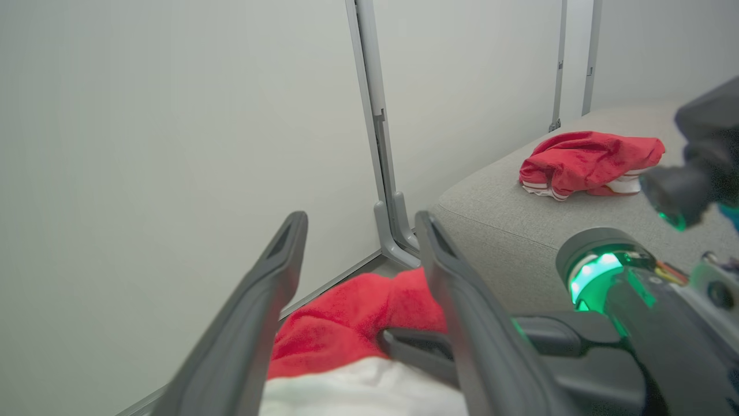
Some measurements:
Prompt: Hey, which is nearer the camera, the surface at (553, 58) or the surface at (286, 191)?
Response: the surface at (286, 191)

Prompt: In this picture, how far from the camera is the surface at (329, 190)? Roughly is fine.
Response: 75 cm

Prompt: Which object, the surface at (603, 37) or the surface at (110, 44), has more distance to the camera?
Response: the surface at (603, 37)

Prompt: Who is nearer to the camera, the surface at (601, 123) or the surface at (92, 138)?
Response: the surface at (92, 138)

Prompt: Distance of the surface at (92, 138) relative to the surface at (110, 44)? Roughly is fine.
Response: 15 cm

